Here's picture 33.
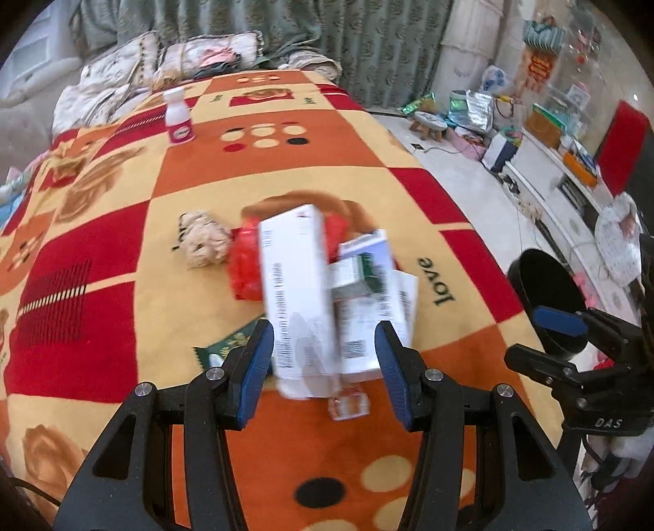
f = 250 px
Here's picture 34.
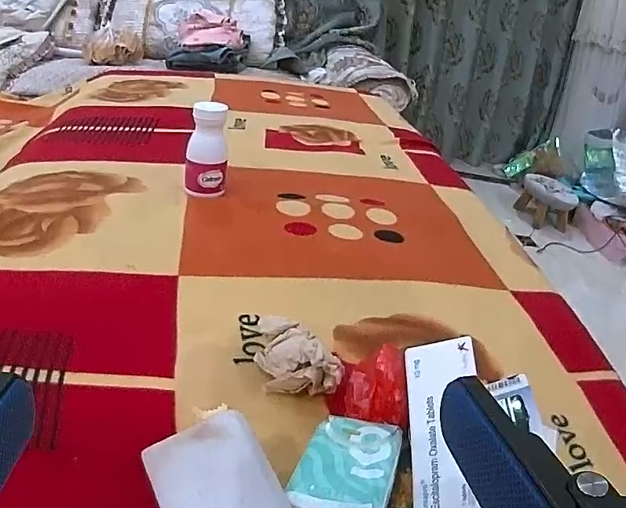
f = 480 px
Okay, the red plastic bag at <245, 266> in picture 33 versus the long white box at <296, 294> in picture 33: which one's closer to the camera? the long white box
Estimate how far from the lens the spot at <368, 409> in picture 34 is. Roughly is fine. 29 cm
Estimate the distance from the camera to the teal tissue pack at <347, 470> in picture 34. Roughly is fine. 25 cm
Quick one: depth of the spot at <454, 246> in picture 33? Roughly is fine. 27 cm
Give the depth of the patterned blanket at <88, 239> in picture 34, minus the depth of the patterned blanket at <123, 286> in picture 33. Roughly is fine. 24 cm
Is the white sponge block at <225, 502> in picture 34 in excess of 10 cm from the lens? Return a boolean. true
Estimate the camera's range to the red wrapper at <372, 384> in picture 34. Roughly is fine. 30 cm
